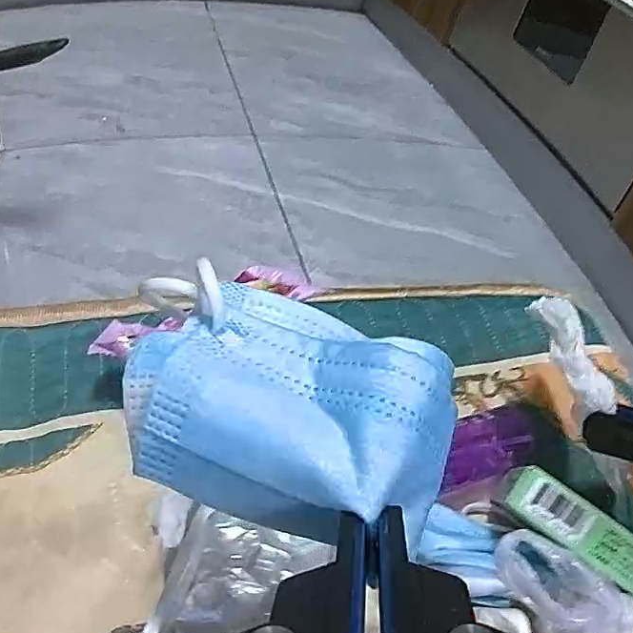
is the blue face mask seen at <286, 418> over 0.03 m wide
yes
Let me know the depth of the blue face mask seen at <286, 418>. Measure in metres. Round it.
~0.12 m
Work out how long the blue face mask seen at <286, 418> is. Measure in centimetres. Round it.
~8 cm
